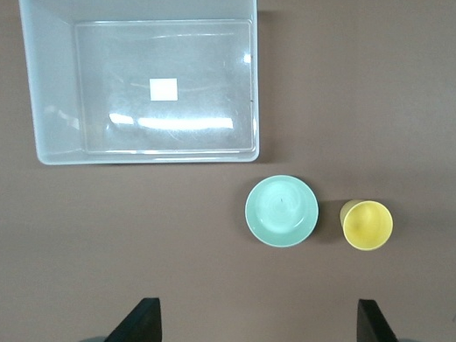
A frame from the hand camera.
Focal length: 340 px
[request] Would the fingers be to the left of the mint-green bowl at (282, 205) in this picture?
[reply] yes
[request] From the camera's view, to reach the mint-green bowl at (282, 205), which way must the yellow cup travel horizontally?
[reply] left
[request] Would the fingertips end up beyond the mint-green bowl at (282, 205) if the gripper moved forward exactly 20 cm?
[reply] no
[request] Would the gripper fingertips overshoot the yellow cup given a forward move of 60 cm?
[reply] yes
